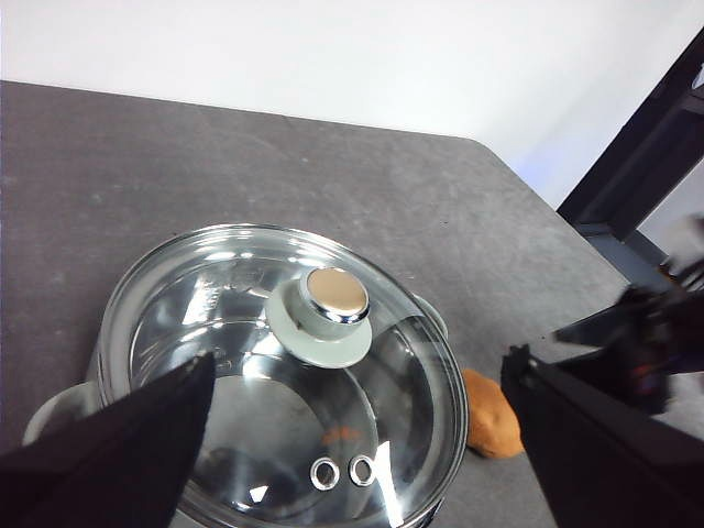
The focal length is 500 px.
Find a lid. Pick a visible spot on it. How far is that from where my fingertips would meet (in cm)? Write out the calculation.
Where the fingertips would meet: pixel (359, 365), depth: about 13.3 cm
Lid: pixel (338, 418), depth: about 42.2 cm
Ahead = object depth - fingertip depth = 42.2 - 13.3 = 28.9 cm
Right of the fingertips: about -1.8 cm
Down from the fingertips: about 10.3 cm
Straight-line distance = sqrt(ahead^2 + right^2 + down^2) = sqrt(28.9^2 + (-1.8)^2 + 10.3^2) = 30.7 cm
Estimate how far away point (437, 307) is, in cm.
64.8
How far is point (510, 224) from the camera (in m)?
0.91
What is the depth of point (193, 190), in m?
0.61
